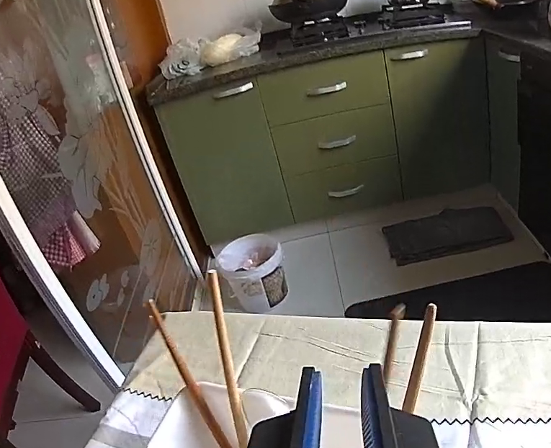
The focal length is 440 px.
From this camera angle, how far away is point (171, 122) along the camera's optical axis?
5.358 ft

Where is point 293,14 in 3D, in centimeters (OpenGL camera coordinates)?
(4.8, 83.0, -161.6)

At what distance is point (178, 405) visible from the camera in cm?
24.8

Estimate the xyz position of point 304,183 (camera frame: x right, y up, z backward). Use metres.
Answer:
(0.115, 0.166, -1.800)

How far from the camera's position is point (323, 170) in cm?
176.8

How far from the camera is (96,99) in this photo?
1.232 m

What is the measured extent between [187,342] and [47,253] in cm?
51.6

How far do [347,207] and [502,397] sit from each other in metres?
1.544

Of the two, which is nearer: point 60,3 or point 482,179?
point 60,3

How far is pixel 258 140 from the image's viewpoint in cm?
169.2

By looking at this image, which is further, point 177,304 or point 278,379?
point 177,304

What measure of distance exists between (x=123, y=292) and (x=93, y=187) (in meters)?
0.293

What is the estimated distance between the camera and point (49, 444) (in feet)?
4.301

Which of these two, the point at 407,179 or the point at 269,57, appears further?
the point at 407,179

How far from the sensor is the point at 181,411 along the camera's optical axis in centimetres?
24.6

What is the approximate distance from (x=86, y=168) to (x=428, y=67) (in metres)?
1.216

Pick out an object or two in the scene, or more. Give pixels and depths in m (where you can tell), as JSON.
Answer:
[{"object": "chopstick", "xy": [419, 356]}, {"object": "holder", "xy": [189, 420], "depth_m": 0.245}]

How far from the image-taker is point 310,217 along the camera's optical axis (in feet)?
6.217
